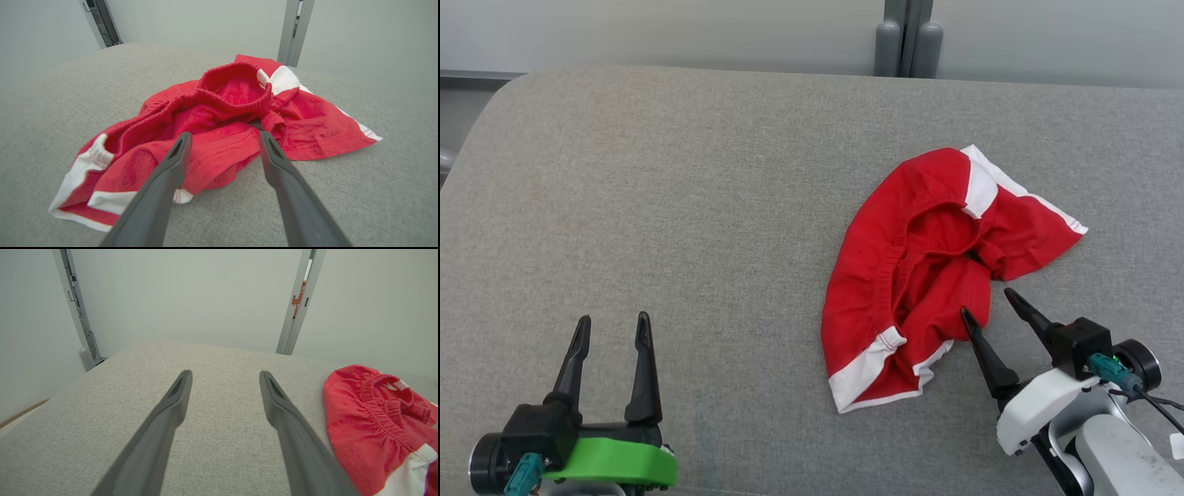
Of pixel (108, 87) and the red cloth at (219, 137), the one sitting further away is pixel (108, 87).
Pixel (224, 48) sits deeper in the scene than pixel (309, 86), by 443 mm.
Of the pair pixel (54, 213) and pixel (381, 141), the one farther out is pixel (381, 141).
